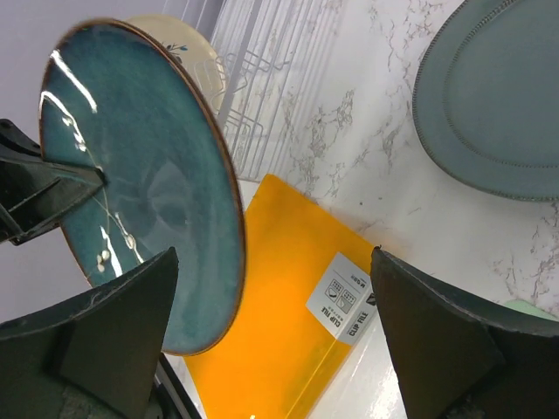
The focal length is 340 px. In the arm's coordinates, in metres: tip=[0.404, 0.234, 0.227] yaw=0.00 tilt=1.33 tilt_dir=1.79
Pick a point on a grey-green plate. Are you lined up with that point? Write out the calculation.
Grey-green plate: pixel (123, 111)
Spot straight below the gripper: (438, 300)
Offset right in the image ≈ -0.087 m
Offset up in the image ≈ 0.101 m
Image right, in the arm's axes = (cos(yaw), sin(yaw)) = (cos(0.00), sin(0.00)) = (1.000, 0.000)
Image up, in the arm's axes = (-sin(yaw), cos(yaw)) = (0.000, 1.000)
Move = offset right × image right + offset up × image up = -0.087 × (1.000, 0.000) + 0.101 × (0.000, 1.000) = (-0.087, 0.101) m
Goal = tip + move = (0.404, 0.234) + (-0.087, 0.101) = (0.317, 0.335) m
Length of the move = √((-0.087)² + 0.101²) = 0.133 m
Lined up (within 0.02 m)? 0.133 ≥ 0.02, so no
